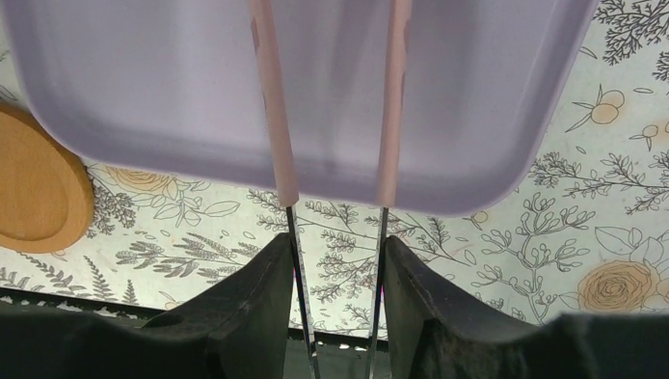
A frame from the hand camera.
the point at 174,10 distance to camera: 16.9 cm
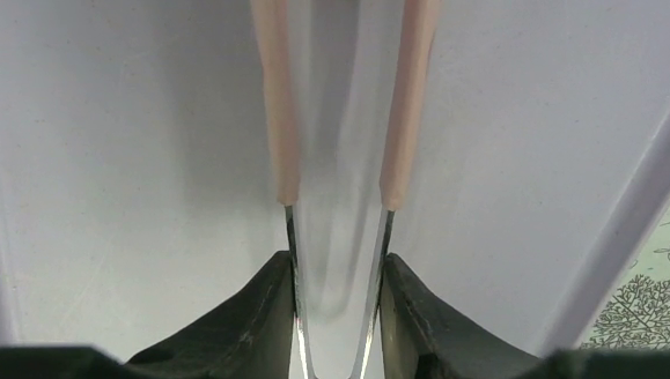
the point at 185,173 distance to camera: 15.5 cm
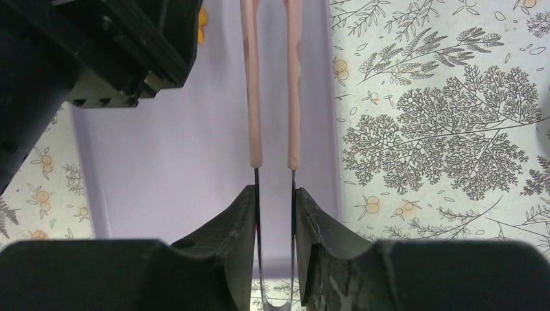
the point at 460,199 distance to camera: 23.1 cm
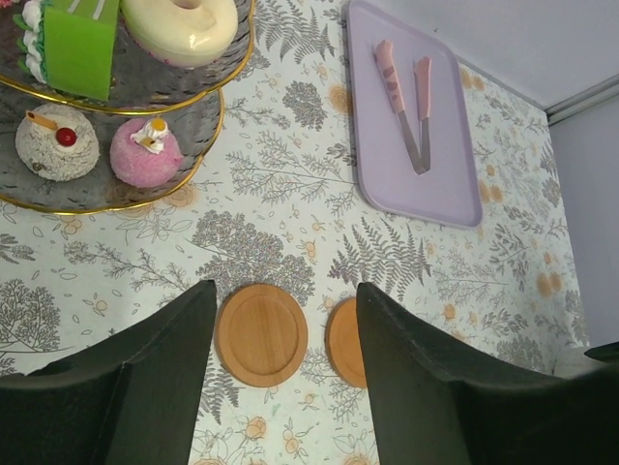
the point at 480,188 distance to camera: 62.8 cm
